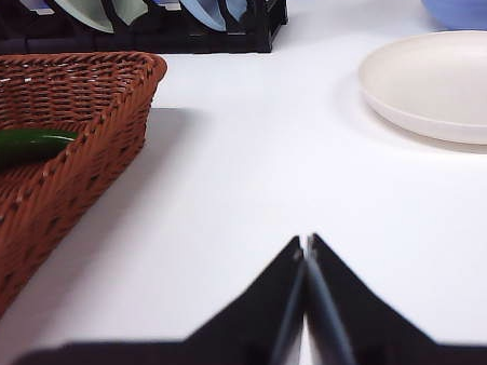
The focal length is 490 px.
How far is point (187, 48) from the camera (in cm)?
59.0
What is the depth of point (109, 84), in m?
0.407
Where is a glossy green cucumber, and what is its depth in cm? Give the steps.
Location: (7, 152)
Edges: (8, 130), (19, 165)
Apparent size = √((19 − 8)² + (165 − 130)²) = 37 px
True size ≈ 2.6 cm
Depth = focal length × true size ÷ apparent size = 490 × 2.6 ÷ 37 = 34.4 cm
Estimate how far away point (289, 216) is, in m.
0.318
